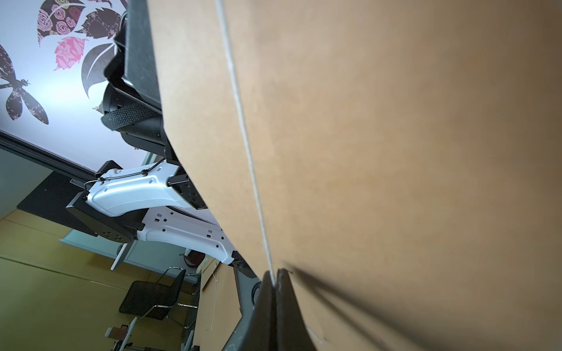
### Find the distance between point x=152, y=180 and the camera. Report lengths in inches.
Roughly 10.0 in.

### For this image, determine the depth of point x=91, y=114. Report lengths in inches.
I'd say 23.3 in.

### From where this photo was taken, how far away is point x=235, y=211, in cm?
10.4 cm or so.

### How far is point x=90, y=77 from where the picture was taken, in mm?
Its depth is about 552 mm.

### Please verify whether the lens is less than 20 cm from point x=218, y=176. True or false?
True.

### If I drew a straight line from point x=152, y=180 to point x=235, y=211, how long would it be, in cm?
About 20.3 cm, straight-line.

